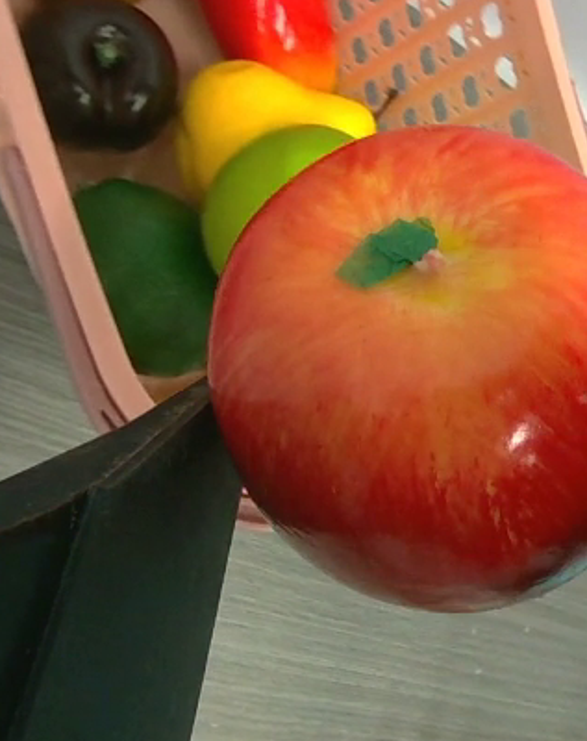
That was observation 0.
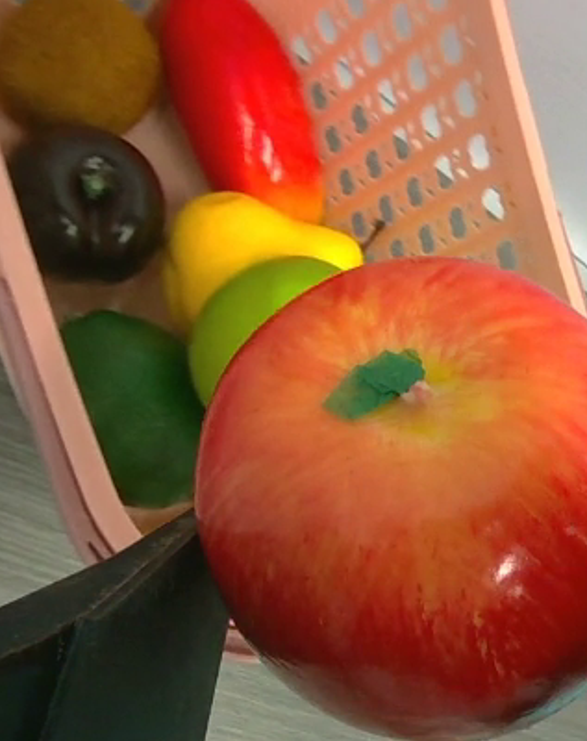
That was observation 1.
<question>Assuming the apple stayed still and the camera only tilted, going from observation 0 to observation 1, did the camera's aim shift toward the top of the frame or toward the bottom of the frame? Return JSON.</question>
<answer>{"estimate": "toward the top of the frame"}</answer>
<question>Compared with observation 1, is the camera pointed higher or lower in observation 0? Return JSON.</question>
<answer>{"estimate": "lower"}</answer>
